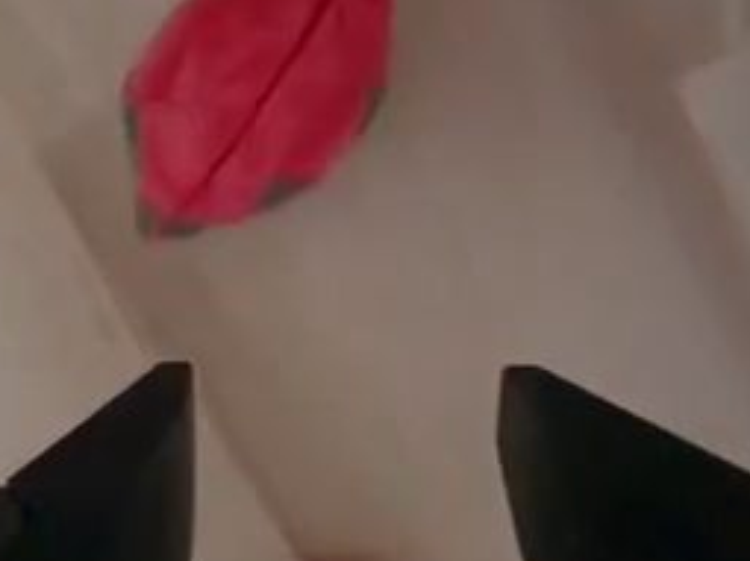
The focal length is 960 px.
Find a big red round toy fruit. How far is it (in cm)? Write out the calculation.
Pixel: (263, 77)
Opposite edges: (125, 97), (388, 63)
Size in the image = √((388 - 125)² + (97 - 63)²) = 265 px
Real size ≈ 5.3 cm
Depth = focal length · real size / size in the image = 960 · 5.3 / 265 = 19.2 cm
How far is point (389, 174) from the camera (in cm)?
22.7
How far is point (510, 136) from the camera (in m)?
0.22
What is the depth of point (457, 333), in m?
0.24
